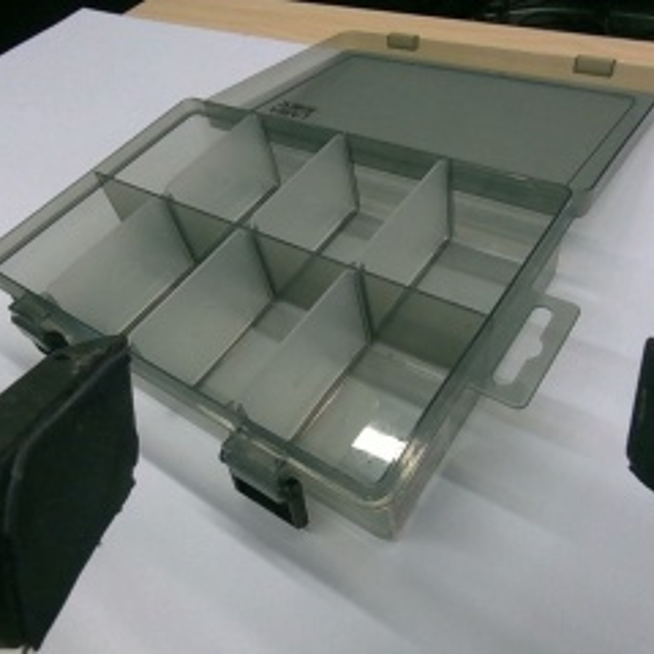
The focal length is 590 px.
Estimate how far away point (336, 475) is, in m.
0.152
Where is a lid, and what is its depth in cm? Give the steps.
Position in the image: (540, 115)
Edge pixels: (263, 72), (630, 142)
Apparent size = sqrt((630 - 263)^2 + (142 - 72)^2) = 374 px
Real size ≈ 20.1 cm
Depth = focal length * real size / apparent size = 590 * 20.1 / 374 = 31.7 cm
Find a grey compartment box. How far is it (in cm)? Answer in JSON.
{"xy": [380, 156], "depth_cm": 24.7}
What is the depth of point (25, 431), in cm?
6.3
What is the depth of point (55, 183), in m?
0.346
